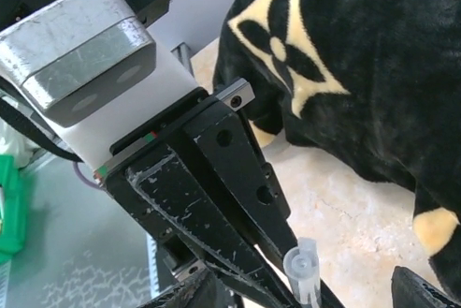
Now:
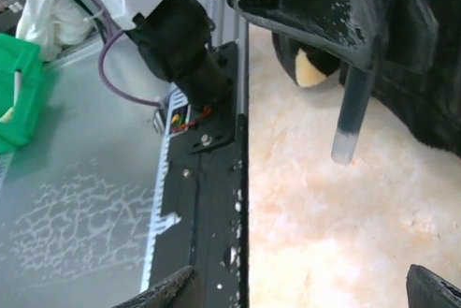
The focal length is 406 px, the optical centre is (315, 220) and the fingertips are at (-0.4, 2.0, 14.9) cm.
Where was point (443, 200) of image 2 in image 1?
[397, 224]
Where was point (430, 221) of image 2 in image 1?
[391, 244]
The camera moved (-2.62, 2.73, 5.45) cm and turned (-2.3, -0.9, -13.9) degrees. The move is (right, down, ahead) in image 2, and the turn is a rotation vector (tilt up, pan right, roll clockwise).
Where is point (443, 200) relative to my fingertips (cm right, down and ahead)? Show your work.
Same point in image 1: (397, 224)
Lens distortion: small
With the camera's turn undone = (397, 224) rotated by (2.3, 0.9, 13.9) degrees = (402, 228)
Shift in x = 402 - 443 = -41 px
Pixels from centre = 402 - 315 = 87 px
Depth = (focal length * move right - pixels from centre * move ahead) / shift = (406 * (-2.62) - 87 * 5.45) / (-41) = (-1063.72 - 474.15) / (-41) = -1537.87 / (-41) = 37.5 cm
Right of the camera = (x - centre x) * depth / focal length = (443 - 315) * 37.5 / 406 = 11.8 cm
Down from the camera = (y - centre y) * depth / focal length = (200 - 220) * 37.5 / 406 = -1.8 cm
From the fingertips = (right, down, depth) - fingertips = (11.8, -1.8, 37.5) - (-0.4, 2.0, 14.9) = (12.2, -3.8, 22.6) cm
If I closed now, would that point be between the fingertips? no
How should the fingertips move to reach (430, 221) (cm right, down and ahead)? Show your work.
Same point in image 1: (391, 244)
Lens distortion: small
With the camera's turn undone = (391, 244) rotated by (2.3, 0.9, 13.9) degrees = (391, 246)
Shift in x = 391 - 430 = -39 px
Pixels from centre = 391 - 315 = 76 px
Depth = (focal length * move right - pixels from centre * move ahead) / shift = (406 * (-2.62) - 76 * 5.45) / (-39) = (-1063.72 - 414.2) / (-39) = -1477.92 / (-39) = 37.9 cm
Right of the camera = (x - centre x) * depth / focal length = (430 - 315) * 37.9 / 406 = 10.7 cm
Down from the camera = (y - centre y) * depth / focal length = (221 - 220) * 37.9 / 406 = 0.1 cm
From the fingertips = (right, down, depth) - fingertips = (10.7, 0.1, 37.9) - (-0.4, 2.0, 14.9) = (11.1, -1.9, 23.0) cm
If I closed now, would that point be between the fingertips? no
